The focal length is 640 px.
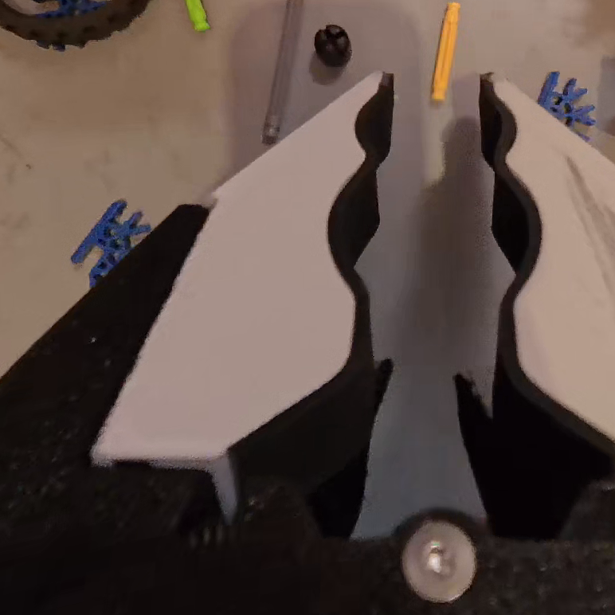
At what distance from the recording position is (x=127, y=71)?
164 millimetres

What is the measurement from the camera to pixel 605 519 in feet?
0.20

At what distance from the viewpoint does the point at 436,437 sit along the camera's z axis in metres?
0.17

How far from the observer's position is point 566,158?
97 mm

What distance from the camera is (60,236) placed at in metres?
0.17

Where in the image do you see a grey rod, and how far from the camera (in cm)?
(283, 57), 15.6 cm

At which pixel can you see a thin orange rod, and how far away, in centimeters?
[445, 48], 14.9 centimeters

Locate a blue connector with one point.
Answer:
(566, 103)

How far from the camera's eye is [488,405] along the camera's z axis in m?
0.16

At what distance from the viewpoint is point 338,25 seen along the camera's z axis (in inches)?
6.10

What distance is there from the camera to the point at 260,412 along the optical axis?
74 millimetres
